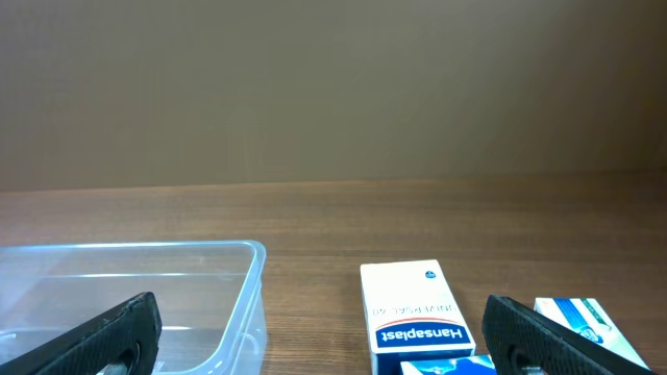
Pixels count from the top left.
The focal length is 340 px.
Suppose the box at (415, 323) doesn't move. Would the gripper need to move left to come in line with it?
Nope
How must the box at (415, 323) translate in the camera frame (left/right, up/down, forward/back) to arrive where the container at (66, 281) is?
Left 322mm; up 23mm; forward 39mm
